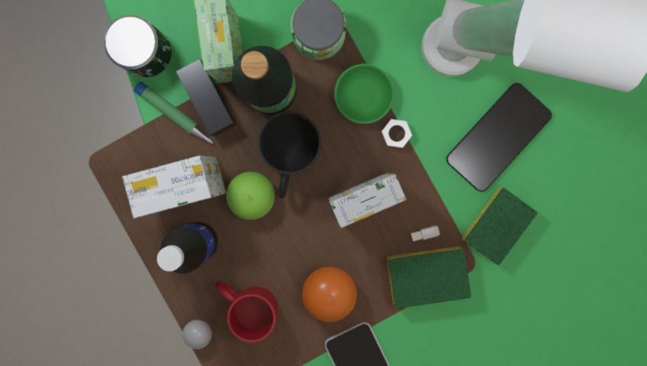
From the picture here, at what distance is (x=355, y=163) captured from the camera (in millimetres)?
1250

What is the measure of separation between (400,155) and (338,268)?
7.55 inches

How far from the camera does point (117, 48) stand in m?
1.14

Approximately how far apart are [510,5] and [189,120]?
0.64 metres

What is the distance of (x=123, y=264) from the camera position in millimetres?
1971

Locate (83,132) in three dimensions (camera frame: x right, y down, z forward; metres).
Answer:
(-0.563, -0.119, 1.965)

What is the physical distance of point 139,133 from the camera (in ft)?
4.10

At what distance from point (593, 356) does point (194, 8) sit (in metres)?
0.79

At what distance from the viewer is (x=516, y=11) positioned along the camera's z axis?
65.0 cm

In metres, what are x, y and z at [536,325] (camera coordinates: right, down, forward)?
(0.319, 0.213, 1.255)

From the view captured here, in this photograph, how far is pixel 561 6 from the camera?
50.5 cm

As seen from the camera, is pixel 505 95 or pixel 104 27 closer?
pixel 505 95

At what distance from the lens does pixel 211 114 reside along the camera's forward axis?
3.922 ft

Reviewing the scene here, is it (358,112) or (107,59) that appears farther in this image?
(107,59)

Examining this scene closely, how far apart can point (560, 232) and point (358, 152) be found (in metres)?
0.33

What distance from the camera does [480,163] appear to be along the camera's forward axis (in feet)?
4.08
